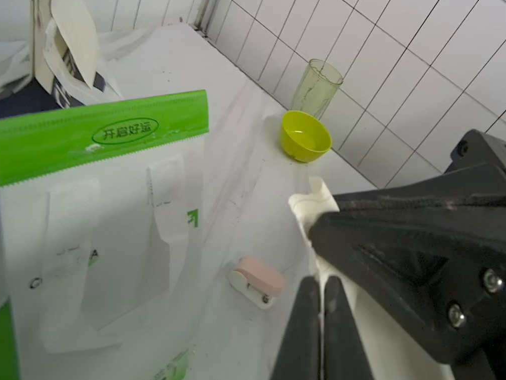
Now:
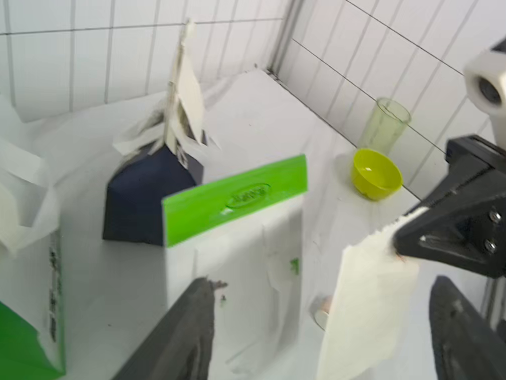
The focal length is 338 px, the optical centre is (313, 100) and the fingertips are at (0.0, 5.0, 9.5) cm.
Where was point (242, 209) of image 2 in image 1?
[117, 146]
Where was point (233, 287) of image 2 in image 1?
[107, 241]
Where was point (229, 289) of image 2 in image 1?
[101, 243]
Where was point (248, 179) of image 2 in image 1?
[126, 111]
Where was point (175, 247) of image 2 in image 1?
[12, 187]
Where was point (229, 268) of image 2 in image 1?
[100, 217]
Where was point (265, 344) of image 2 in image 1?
[152, 305]
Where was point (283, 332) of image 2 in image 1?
[176, 290]
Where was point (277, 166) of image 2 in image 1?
[167, 100]
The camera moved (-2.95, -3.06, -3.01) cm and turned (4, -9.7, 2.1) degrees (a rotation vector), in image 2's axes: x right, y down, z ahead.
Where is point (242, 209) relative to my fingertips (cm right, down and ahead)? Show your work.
Match in image 1: (117, 146)
Lens distortion: small
Without the rotation = (117, 146) rotated by (-4, 9.7, -2.1) degrees = (187, 172)
Disparity in x = 187 - 242 = -55 px
Pixels from centre = 187 - 313 = -126 px
Depth = (focal length * move right - pixels from centre * move ahead) / disparity = (338 * (-2.95) - (-126) * (-3.01)) / (-55) = (-997.1 - 379.26) / (-55) = -1376.36 / (-55) = 25.0 cm
Right of the camera: about -5.3 cm
Down from the camera: about 7.6 cm
Offset = (right, down, depth) - fingertips = (-5.3, 7.6, 25.0) - (0.0, 5.0, 9.5) = (-5.3, 2.6, 15.5) cm
If I closed now, would that point be between the fingertips? no
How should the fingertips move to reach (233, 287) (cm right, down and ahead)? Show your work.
Match in image 1: (107, 241)
Lens distortion: small
Without the rotation = (107, 241) rotated by (-4, 9.7, -2.1) degrees = (179, 263)
Disparity in x = 179 - 233 = -54 px
Pixels from centre = 179 - 313 = -134 px
Depth = (focal length * move right - pixels from centre * move ahead) / disparity = (338 * (-2.95) - (-134) * (-3.01)) / (-54) = (-997.1 - 403.34) / (-54) = -1400.44 / (-54) = 25.9 cm
Right of the camera: about -6.2 cm
Down from the camera: about 13.5 cm
Offset = (right, down, depth) - fingertips = (-6.2, 13.5, 25.9) - (0.0, 5.0, 9.5) = (-6.2, 8.5, 16.4) cm
If I closed now, would that point be between the fingertips? no
